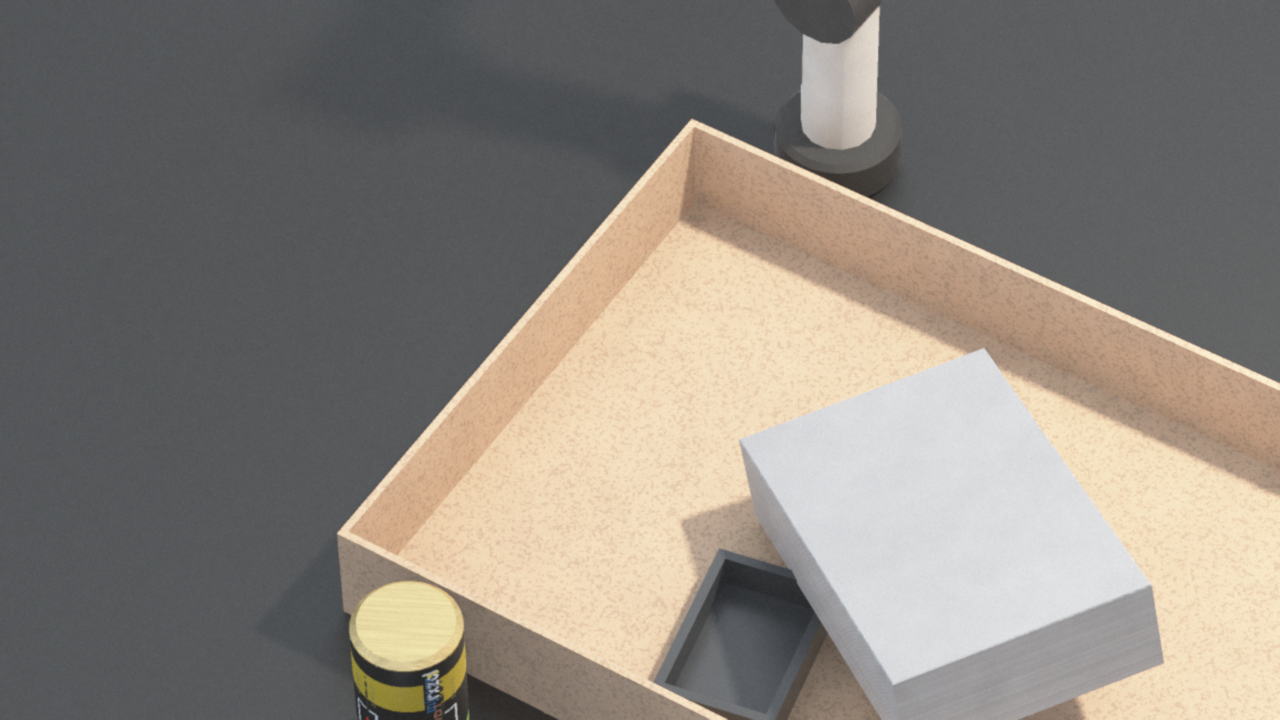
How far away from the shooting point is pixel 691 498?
10.720 ft

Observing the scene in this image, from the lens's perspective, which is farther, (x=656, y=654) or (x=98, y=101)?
(x=98, y=101)

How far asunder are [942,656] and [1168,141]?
564 millimetres

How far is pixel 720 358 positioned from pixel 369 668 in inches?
15.80

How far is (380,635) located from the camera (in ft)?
10.005

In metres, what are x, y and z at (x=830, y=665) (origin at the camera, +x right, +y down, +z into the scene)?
(0.114, 0.184, 3.181)

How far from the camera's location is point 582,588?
10.571 feet

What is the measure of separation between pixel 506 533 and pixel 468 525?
24 millimetres

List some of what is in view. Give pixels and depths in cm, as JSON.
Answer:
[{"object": "tray", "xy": [744, 641], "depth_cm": 319.0}]

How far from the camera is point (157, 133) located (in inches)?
136.97

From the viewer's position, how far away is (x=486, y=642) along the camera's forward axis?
3148 mm

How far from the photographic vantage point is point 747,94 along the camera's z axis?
349.6cm

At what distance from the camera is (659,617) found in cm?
320.7

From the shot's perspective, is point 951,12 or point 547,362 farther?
point 951,12

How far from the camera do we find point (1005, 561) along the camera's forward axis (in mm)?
3081

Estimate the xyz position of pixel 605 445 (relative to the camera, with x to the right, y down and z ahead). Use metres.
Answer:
(-0.021, 0.053, 3.296)

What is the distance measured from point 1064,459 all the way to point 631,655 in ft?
1.011

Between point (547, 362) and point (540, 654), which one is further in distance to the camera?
point (547, 362)
